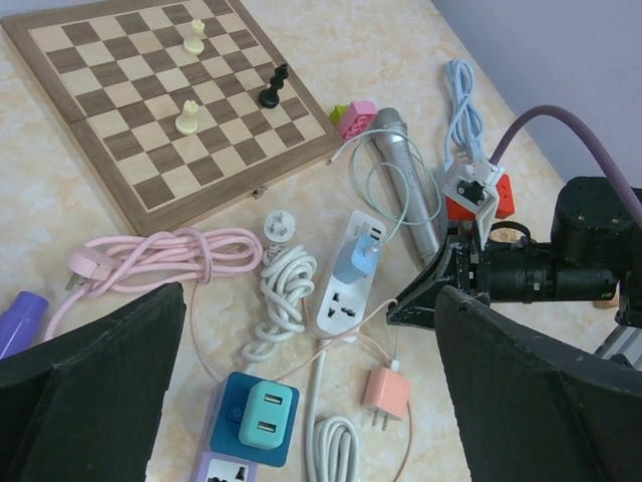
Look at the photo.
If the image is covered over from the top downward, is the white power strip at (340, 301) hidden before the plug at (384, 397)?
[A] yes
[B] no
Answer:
A
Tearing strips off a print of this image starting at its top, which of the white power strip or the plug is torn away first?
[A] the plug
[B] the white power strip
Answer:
B
